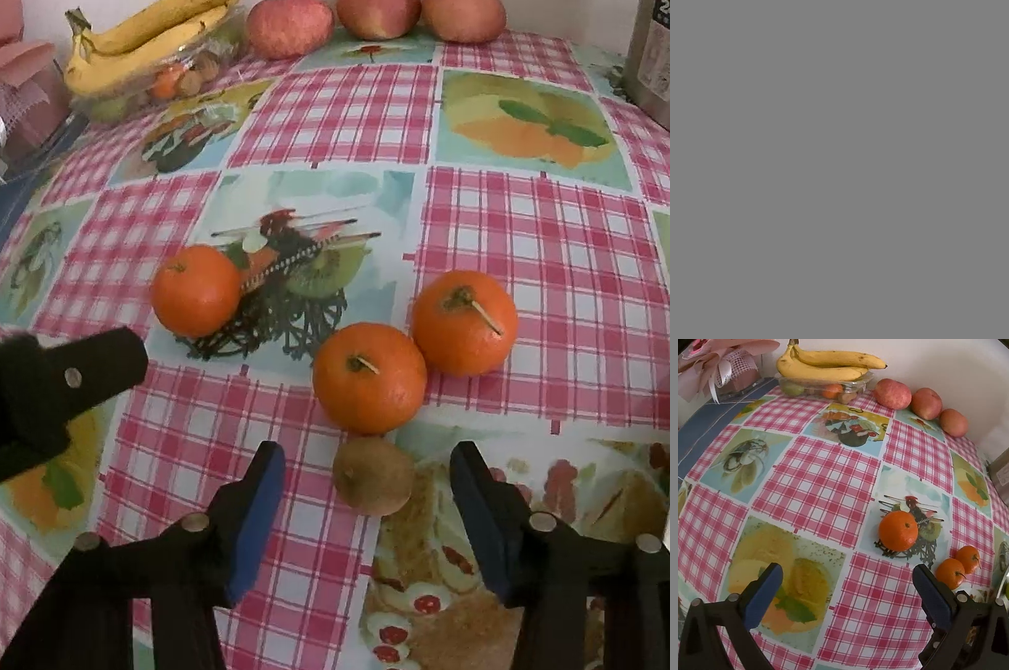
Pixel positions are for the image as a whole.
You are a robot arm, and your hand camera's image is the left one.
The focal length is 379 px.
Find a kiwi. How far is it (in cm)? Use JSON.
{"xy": [374, 476], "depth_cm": 10.8}
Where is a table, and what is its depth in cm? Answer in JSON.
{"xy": [539, 251], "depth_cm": 15.1}
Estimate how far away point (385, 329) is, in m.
0.12
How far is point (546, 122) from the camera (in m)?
0.18
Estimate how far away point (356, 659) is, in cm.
10.2
